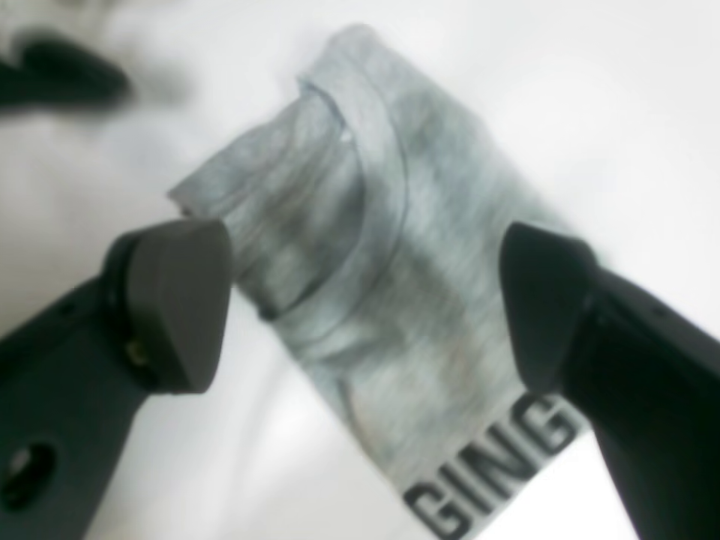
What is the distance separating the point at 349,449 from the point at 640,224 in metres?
0.203

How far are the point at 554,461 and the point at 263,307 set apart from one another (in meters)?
0.174

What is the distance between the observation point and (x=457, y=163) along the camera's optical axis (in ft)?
0.782

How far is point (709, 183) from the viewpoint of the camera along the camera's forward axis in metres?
0.230

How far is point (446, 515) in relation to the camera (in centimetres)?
20.9

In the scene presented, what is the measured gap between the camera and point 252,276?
0.764 feet

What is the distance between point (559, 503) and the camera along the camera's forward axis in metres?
0.207

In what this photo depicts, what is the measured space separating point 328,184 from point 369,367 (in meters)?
0.105

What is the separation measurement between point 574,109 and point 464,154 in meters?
0.071

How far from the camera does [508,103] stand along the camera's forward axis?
0.798 feet

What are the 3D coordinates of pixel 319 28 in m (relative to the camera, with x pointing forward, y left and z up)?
(0.256, 0.025, 0.150)

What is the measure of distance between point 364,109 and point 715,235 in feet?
0.691

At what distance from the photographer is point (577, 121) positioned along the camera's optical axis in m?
0.240

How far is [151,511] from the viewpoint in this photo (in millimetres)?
220

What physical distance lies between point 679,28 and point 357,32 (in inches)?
7.74

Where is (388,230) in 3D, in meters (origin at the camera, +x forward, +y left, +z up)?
(0.232, -0.016, 0.022)

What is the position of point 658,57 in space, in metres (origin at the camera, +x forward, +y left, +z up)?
(0.244, -0.180, 0.128)

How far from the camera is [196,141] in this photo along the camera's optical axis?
0.249m
